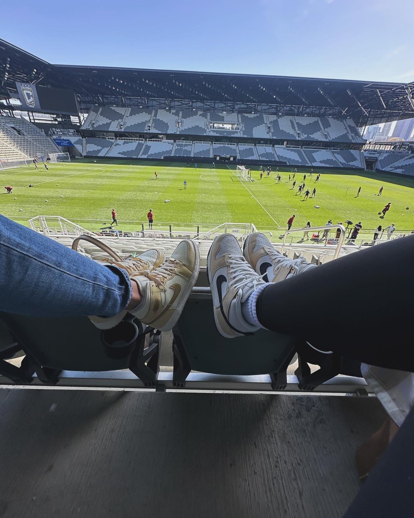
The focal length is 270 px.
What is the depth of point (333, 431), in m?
0.65
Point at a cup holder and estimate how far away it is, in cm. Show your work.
Location: (120, 339)
Opposite edges: (107, 355), (133, 323)
Size in the image = √((133 - 107)² + (355 - 323)²) = 41 px
True size ≈ 8.9 cm
Distance from the camera = focal length · true size / size in the image = 270 · 8.9 / 41 = 58.6 cm
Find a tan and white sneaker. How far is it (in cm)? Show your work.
Location: (230, 285)
Opposite edges: (225, 233), (235, 337)
Size in the image = √((235 - 225)² + (337 - 233)²) = 104 px
True size ≈ 26.9 cm
Distance from the camera = focal length · true size / size in the image = 270 · 26.9 / 104 = 69.8 cm
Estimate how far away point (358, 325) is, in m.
0.41
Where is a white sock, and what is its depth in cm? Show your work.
Location: (252, 306)
Opposite edges: (249, 323), (261, 284)
Size in the image = √((261 - 249)² + (323 - 284)²) = 41 px
True size ≈ 8.8 cm
Distance from the camera = focal length · true size / size in the image = 270 · 8.8 / 41 = 58.0 cm
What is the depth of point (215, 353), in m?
0.64
